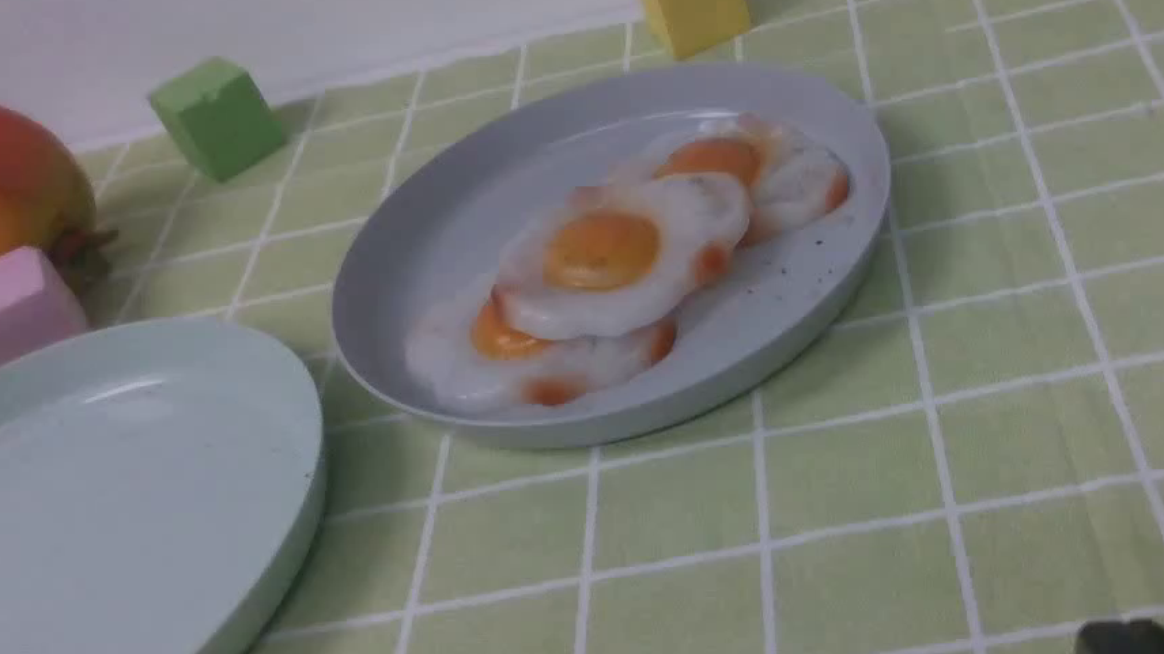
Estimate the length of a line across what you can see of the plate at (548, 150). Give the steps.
Physical size ≈ 18.3 cm
Edges: (340, 350), (889, 168)
Size in the image = sqrt((889 - 340)^2 + (350 - 168)^2) = 578 px
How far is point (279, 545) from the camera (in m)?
0.325
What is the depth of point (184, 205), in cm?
51.4
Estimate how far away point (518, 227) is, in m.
0.438
